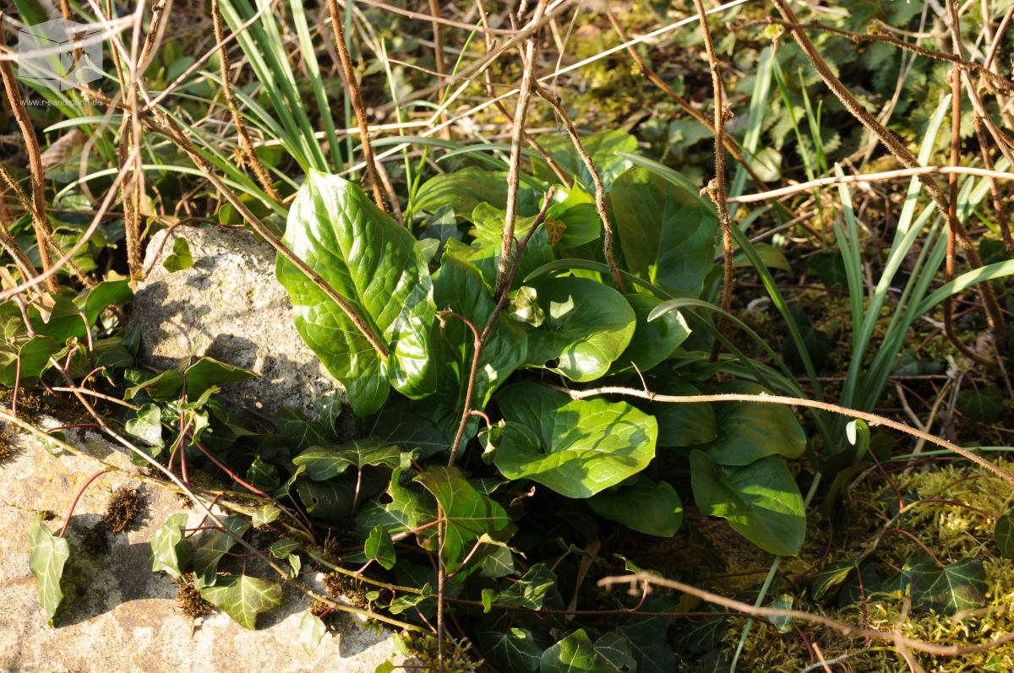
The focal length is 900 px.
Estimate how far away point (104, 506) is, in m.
0.52
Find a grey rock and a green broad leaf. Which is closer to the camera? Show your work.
Grey rock: pixel (228, 318), depth ≈ 58.6 cm
Green broad leaf: pixel (365, 287), depth ≈ 53.1 cm
Compare the depths: 53.1 < 58.6
Closer: green broad leaf
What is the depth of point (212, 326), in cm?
58.4
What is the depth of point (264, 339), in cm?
58.1
